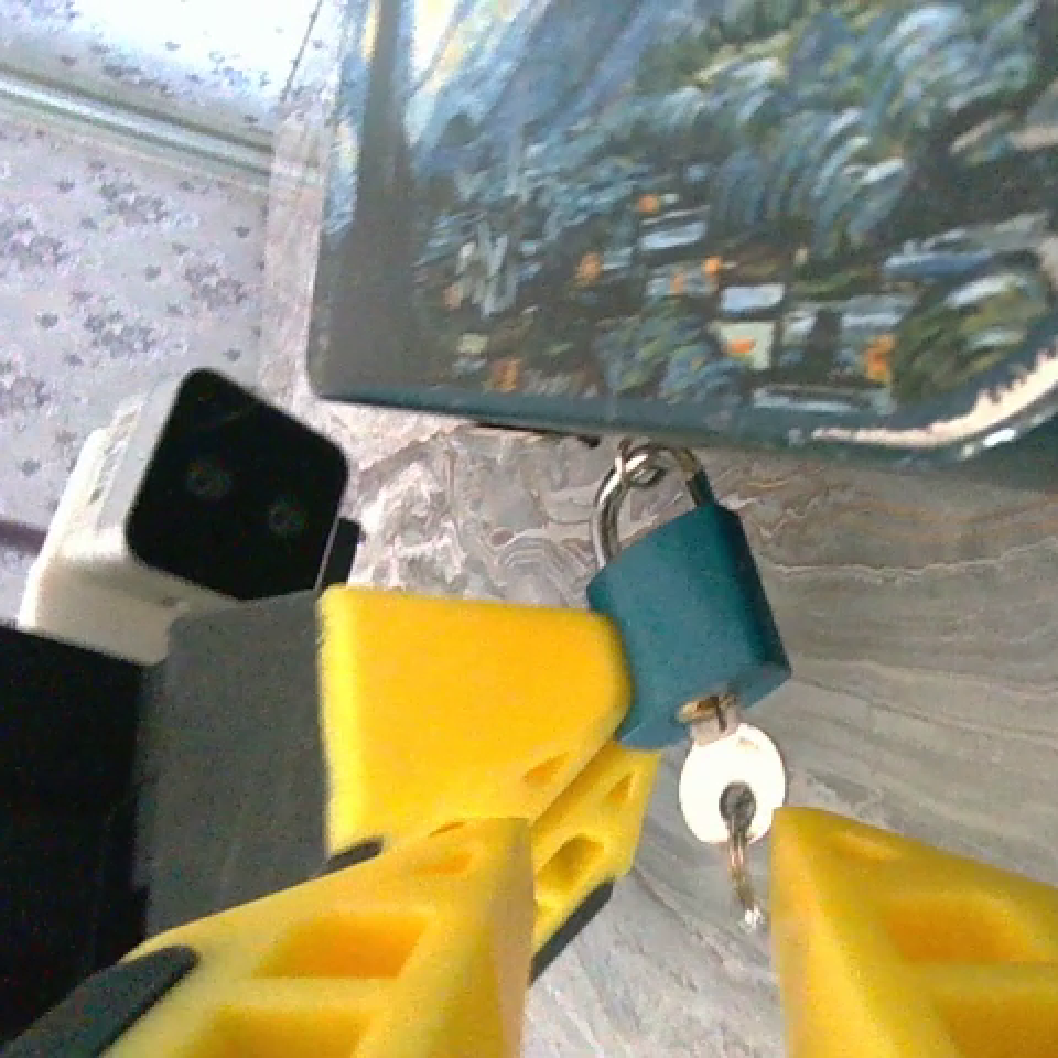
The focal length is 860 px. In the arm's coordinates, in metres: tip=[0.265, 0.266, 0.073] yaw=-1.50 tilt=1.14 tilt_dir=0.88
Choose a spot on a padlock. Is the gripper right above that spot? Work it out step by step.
Padlock: at (691, 620)
Spot straight below the gripper: (989, 818)
Offset right in the picture: about -0.003 m
Offset up in the picture: about 0.026 m
Picture right, in the arm's axes = (cos(yaw), sin(yaw)) = (cos(-1.50), sin(-1.50)) = (0.071, -0.997)
Picture up, in the arm's axes = (-sin(yaw), cos(yaw)) = (0.997, 0.071)
Move = offset right * picture right + offset up * picture up = -0.003 * (0.071, -0.997) + 0.026 * (0.997, 0.071) = (0.026, 0.005) m
New position = tip + move = (0.265, 0.266) + (0.026, 0.005) = (0.291, 0.271) m
Length of the move = sqrt(0.026^2 + 0.005^2) = 0.026 m
Lined up (within 0.02 m)? 0.026 >= 0.02, so no
